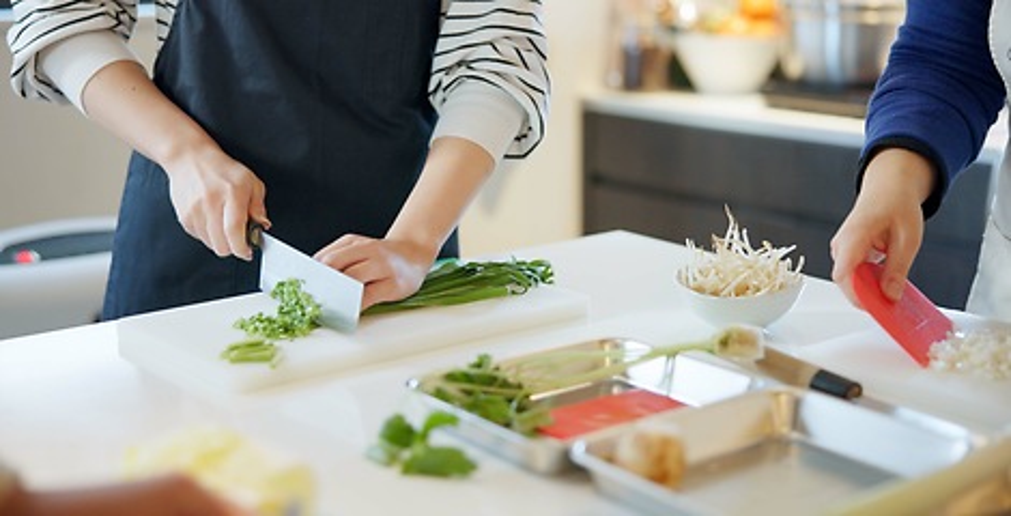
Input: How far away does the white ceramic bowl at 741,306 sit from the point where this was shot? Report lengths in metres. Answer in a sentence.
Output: From the lens, the white ceramic bowl at 741,306 is about 2.07 metres away.
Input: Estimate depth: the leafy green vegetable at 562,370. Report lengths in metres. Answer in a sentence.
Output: Measured from the camera, the leafy green vegetable at 562,370 is 1.92 metres away.
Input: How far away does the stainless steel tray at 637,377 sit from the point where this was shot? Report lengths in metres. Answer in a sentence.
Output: The stainless steel tray at 637,377 appears at a camera distance of 1.93 metres.
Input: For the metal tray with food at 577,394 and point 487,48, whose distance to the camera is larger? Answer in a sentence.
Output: In this photo, of the metal tray with food at 577,394 and point 487,48, the more distant one is point 487,48.
